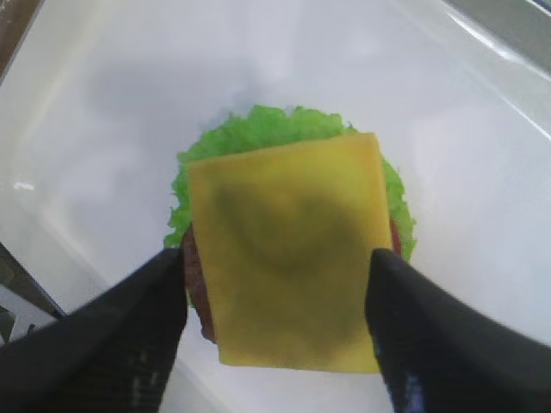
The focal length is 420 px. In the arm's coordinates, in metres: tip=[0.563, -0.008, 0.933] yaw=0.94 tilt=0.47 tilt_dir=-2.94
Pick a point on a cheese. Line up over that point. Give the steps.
Cheese: at (293, 249)
Where the gripper would land: (316, 250)
Error right in the image ≈ -0.009 m
Error up in the image ≈ -0.001 m
Image right, in the arm's axes = (cos(yaw), sin(yaw)) = (cos(0.94), sin(0.94)) = (0.590, 0.808)
Image up, in the arm's axes = (-sin(yaw), cos(yaw)) = (-0.808, 0.590)
Move = error right × image right + error up × image up = -0.009 × (0.590, 0.808) + (-0.001) × (-0.808, 0.590) = (-0.005, -0.008) m
Target = tip + move = (0.563, -0.008) + (-0.005, -0.008) = (0.558, -0.016) m
Distance to move = √((-0.005)² + (-0.008)²) = 0.009 m
Lined up already (within 0.02 m)? 0.009 < 0.02, so yes
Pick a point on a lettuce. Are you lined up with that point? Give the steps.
Lettuce: at (283, 120)
Where the gripper would land: (316, 250)
Error right in the image ≈ -0.023 m
Error up in the image ≈ 0.054 m
Image right, in the arm's axes = (cos(yaw), sin(yaw)) = (cos(0.94), sin(0.94)) = (0.590, 0.808)
Image up, in the arm's axes = (-sin(yaw), cos(yaw)) = (-0.808, 0.590)
Move = error right × image right + error up × image up = -0.023 × (0.590, 0.808) + 0.054 × (-0.808, 0.590) = (-0.057, 0.013) m
Target = tip + move = (0.563, -0.008) + (-0.057, 0.013) = (0.506, 0.005) m
Distance to move = √((-0.057)² + 0.013²) = 0.058 m
Lined up (within 0.02 m)? 0.058 ≥ 0.02, so no
